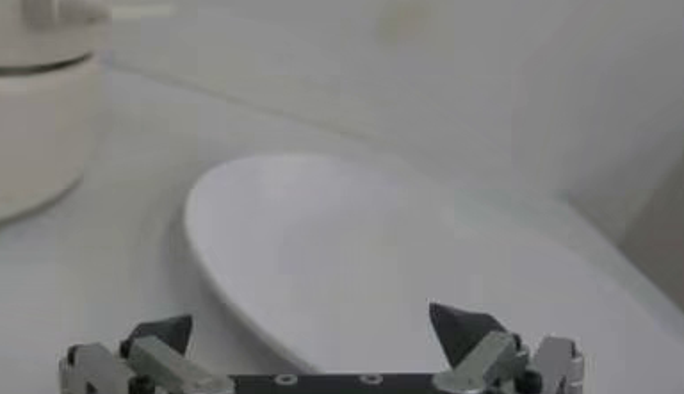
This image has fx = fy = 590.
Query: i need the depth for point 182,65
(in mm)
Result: Roughly 667mm from the viewpoint.
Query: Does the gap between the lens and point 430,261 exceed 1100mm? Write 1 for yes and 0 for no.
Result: 0
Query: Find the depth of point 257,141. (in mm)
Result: About 581mm from the camera.
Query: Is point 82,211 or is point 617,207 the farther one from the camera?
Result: Point 617,207 is the farther one.
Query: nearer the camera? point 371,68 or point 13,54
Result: Should be point 13,54.
